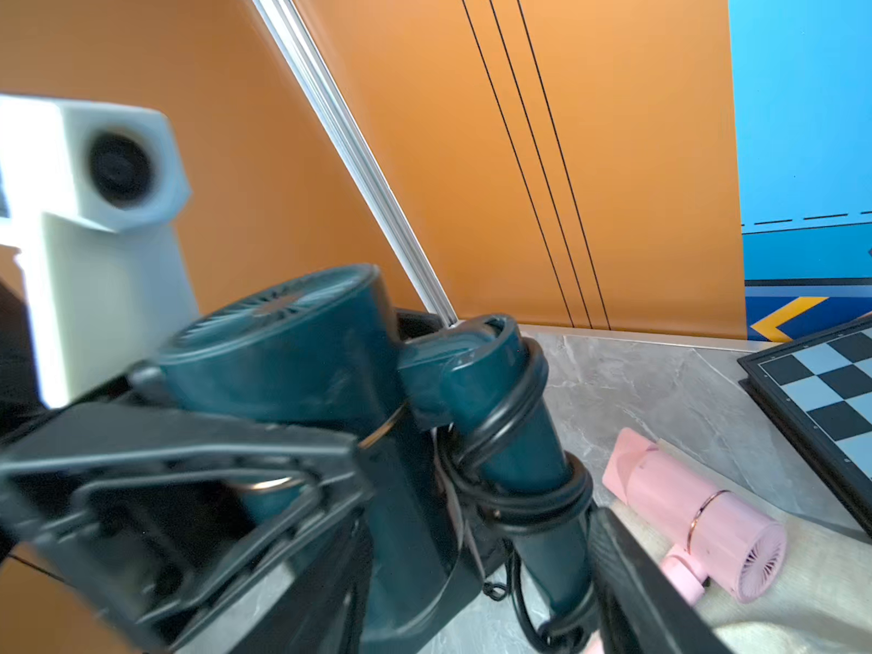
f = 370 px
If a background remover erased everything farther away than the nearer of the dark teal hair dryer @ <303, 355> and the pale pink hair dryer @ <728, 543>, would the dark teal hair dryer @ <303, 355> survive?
yes
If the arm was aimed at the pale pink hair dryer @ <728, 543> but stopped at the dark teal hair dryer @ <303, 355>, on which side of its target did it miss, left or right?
left
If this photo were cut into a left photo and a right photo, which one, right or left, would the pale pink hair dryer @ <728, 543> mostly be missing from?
left
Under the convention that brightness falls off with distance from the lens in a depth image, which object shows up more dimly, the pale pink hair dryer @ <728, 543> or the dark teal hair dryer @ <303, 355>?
the pale pink hair dryer
